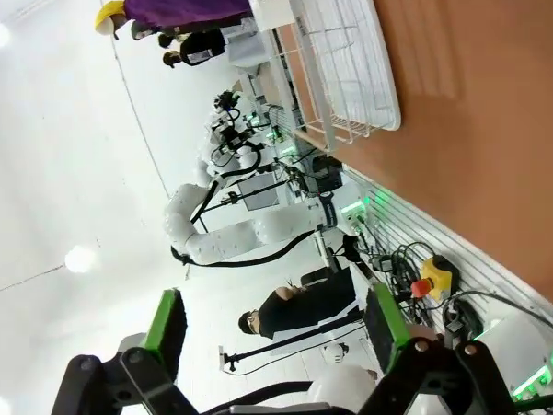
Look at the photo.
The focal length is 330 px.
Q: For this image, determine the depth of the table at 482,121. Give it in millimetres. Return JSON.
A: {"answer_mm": 343}
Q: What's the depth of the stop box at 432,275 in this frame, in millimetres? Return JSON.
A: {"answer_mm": 689}
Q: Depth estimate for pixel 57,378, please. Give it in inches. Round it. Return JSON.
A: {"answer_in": 118}
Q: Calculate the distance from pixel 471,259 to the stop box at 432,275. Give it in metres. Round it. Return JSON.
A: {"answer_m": 0.11}
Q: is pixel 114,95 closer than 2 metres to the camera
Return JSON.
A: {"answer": false}
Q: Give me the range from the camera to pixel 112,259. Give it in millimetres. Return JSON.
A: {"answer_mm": 4948}
